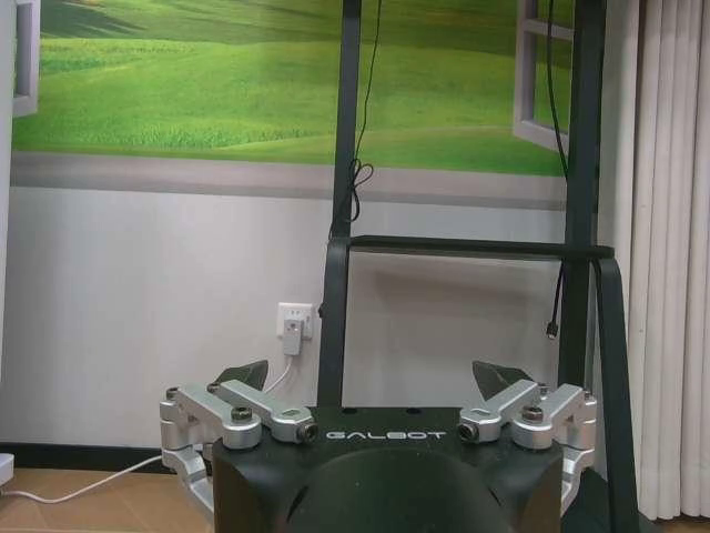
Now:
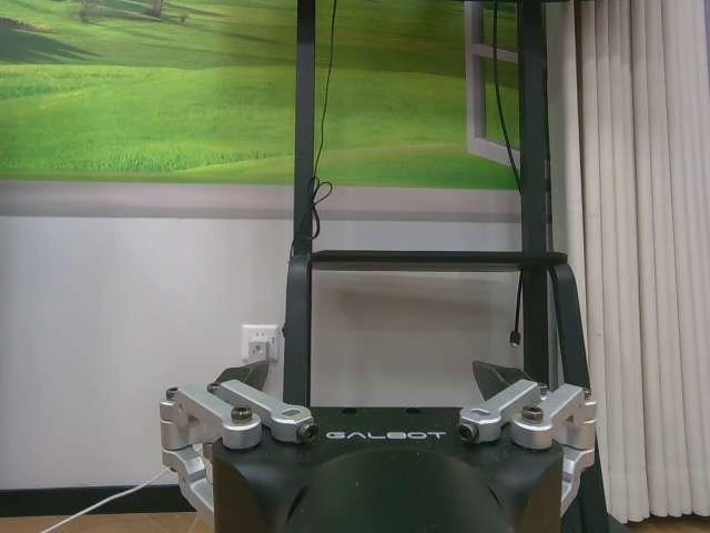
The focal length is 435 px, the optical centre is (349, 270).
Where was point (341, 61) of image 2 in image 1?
[386, 37]
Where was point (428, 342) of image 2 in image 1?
[462, 328]
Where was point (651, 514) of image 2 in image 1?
[682, 513]
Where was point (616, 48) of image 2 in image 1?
[684, 24]
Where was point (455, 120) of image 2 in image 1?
[502, 101]
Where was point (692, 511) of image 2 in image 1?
out of view
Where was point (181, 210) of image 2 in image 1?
[222, 187]
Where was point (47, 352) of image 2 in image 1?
[94, 320]
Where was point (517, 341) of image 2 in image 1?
[554, 333]
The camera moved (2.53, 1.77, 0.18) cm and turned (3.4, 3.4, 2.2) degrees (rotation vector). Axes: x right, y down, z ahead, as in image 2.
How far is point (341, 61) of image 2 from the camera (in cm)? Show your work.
Same point in image 1: (386, 37)
Lens distortion: small
Without the rotation = (386, 37) rotated by (-3.4, -3.4, -2.2) degrees = (351, 69)
Disparity in x = 351 - 341 = 10 px
Pixels from centre = 351 - 349 = 2 px
Depth = (focal length * move right - pixels from centre * move ahead) / disparity = (435 * 2.53 - 2 * 0.18) / 10 = (1100.55 - 0.36) / 10 = 1100.19 / 10 = 110.0 cm
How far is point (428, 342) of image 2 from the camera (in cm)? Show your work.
Same point in image 1: (462, 328)
Lens distortion: small
Without the rotation = (462, 328) rotated by (-3.4, -3.4, -2.2) degrees = (438, 350)
Disparity in x = 438 - 428 = 10 px
Pixels from centre = 438 - 349 = 89 px
Depth = (focal length * move right - pixels from centre * move ahead) / disparity = (435 * 2.53 - 89 * 0.18) / 10 = (1100.55 - 16.02) / 10 = 1084.53 / 10 = 108.5 cm
